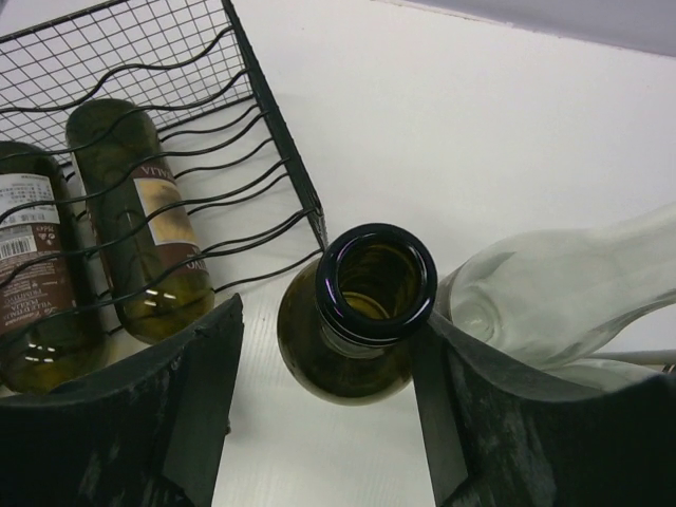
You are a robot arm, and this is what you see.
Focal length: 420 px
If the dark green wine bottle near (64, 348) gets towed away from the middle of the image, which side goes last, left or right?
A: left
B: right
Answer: B
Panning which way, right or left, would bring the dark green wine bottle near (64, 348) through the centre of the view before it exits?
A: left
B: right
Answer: A
